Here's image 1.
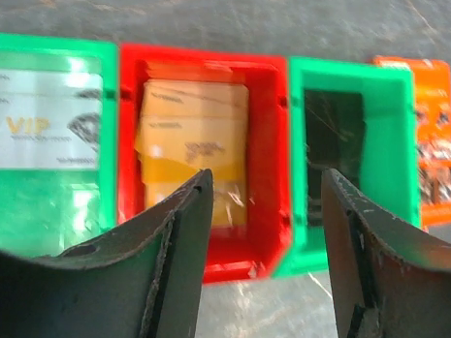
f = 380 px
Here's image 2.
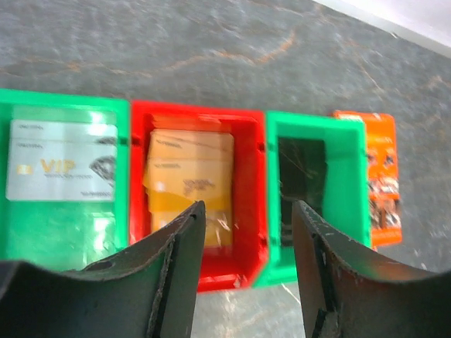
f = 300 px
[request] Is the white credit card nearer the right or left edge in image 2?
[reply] Left
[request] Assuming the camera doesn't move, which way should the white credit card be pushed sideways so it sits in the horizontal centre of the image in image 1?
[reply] Right
